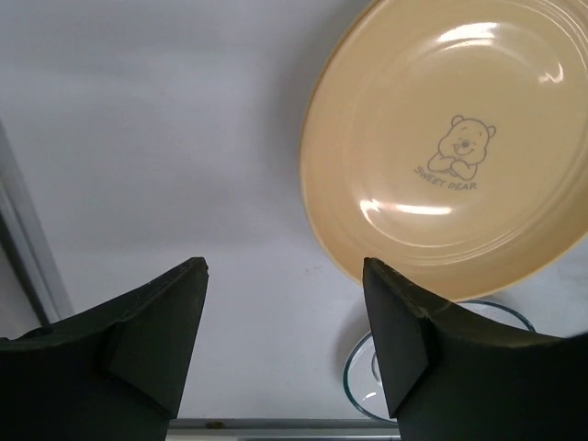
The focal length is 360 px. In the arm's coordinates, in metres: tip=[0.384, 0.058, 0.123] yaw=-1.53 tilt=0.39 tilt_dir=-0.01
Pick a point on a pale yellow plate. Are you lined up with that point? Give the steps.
Pale yellow plate: pixel (444, 152)
Going straight down, the gripper lands at: (284, 177)
Gap right in the picture ~ 0.099 m
Gap up in the picture ~ 0.019 m
Picture right, in the arm's axes = (cos(yaw), sin(yaw)) = (cos(-1.53), sin(-1.53)) = (0.041, -0.999)
Picture up, in the arm's axes = (-sin(yaw), cos(yaw)) = (0.999, 0.041)
Move = gap right * picture right + gap up * picture up = 0.099 * (0.041, -0.999) + 0.019 * (0.999, 0.041) = (0.023, -0.098) m
New position = tip + move = (0.384, 0.058) + (0.023, -0.098) = (0.407, -0.040) m
Distance to move = sqrt(0.023**2 + (-0.098)**2) = 0.101 m
Lined up (within 0.02 m)? 0.101 >= 0.02, so no
